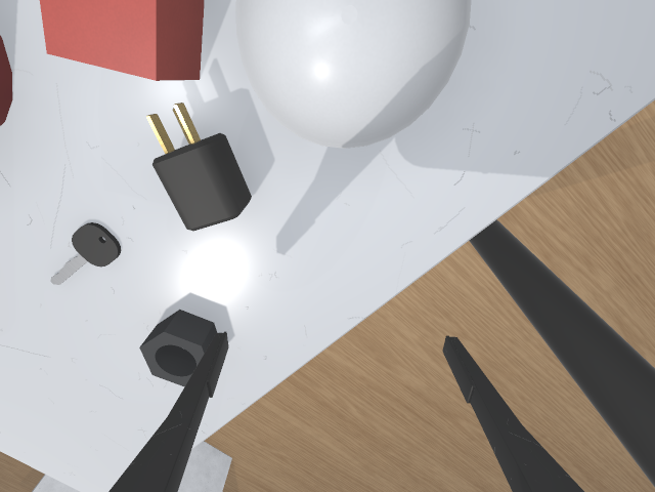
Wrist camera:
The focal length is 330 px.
> The cube at x=128, y=35 and the ball at x=350, y=63: which is further from the camera?
[A] the cube
[B] the ball
[A]
> The key at x=89, y=250 and the spot at x=436, y=285: which is further from the camera?
[A] the spot at x=436, y=285
[B] the key at x=89, y=250
[A]
> The nut at x=174, y=357 and the plug at x=200, y=174: which is further from the camera?
[A] the plug
[B] the nut
[B]
